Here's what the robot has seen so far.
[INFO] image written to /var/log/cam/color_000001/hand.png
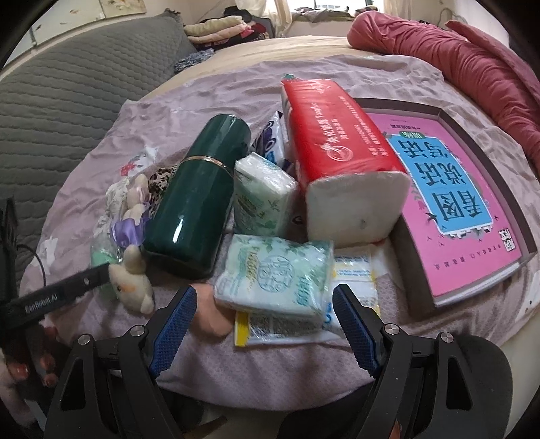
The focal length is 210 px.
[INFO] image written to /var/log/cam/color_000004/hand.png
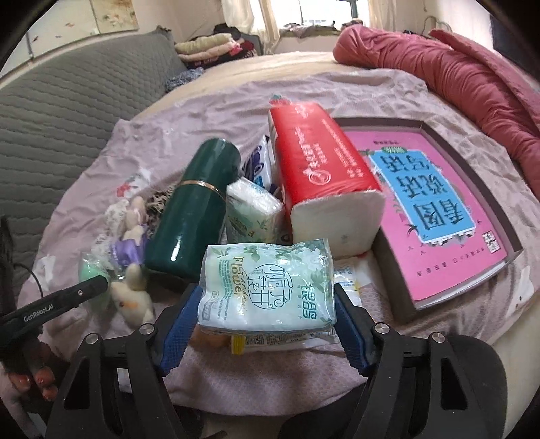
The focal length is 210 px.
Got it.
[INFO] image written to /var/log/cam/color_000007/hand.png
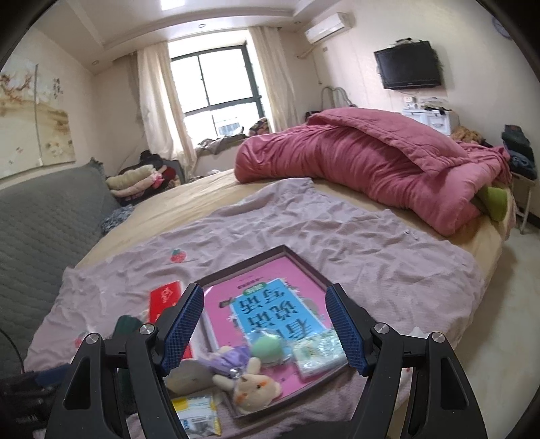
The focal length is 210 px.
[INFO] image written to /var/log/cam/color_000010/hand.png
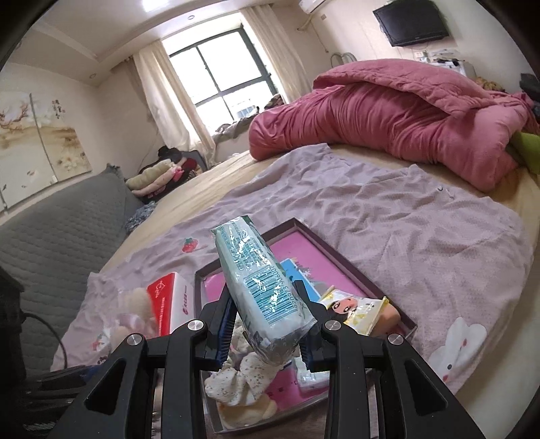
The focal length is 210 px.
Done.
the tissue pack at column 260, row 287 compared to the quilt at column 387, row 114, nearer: tissue pack
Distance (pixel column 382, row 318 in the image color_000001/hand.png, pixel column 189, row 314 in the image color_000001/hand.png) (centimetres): 14.1
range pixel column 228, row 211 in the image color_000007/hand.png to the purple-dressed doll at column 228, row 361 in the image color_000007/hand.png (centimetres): 63.1
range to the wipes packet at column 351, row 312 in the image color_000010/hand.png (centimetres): 17.8
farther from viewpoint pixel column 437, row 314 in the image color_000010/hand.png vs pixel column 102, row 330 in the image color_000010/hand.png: pixel column 102, row 330 in the image color_000010/hand.png
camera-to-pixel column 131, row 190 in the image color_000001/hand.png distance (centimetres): 20.3
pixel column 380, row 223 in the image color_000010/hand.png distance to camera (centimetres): 31.9
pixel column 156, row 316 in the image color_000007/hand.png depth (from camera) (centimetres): 27.5
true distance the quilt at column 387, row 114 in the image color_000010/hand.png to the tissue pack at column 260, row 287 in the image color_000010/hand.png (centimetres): 59.0
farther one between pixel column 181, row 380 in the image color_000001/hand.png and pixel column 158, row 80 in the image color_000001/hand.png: pixel column 158, row 80 in the image color_000001/hand.png
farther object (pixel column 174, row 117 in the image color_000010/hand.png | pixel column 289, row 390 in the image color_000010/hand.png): pixel column 174, row 117 in the image color_000010/hand.png
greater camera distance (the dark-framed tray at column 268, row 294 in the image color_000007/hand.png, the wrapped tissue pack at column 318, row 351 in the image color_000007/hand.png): dark-framed tray
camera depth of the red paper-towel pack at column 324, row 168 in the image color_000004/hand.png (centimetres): 14.7
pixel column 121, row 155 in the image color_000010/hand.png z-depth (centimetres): 211.5
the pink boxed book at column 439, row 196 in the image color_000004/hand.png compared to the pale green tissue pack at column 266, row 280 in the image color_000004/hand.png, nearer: pale green tissue pack
